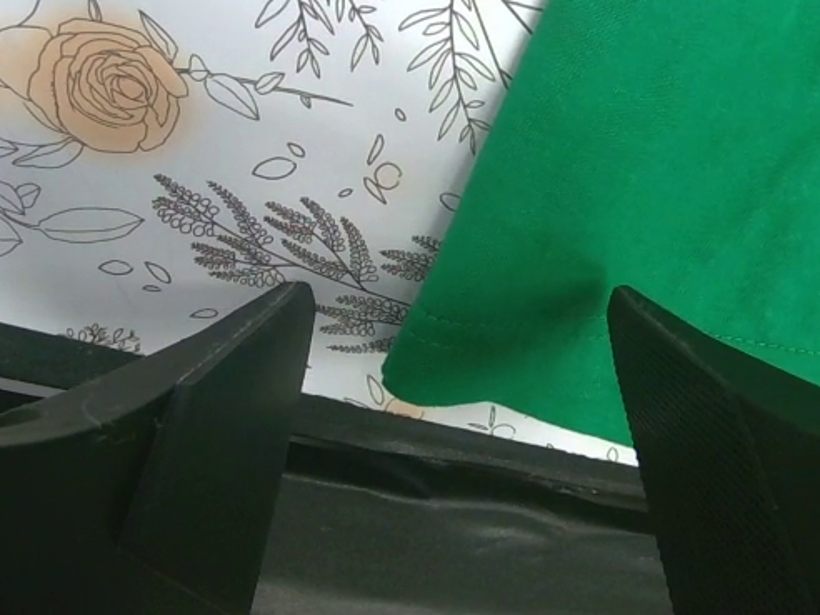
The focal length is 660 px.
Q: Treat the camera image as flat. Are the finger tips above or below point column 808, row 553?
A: above
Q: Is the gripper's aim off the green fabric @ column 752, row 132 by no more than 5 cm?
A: no
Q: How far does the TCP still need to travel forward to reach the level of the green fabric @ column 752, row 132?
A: 2.9 cm
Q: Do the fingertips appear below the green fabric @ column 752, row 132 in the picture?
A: yes
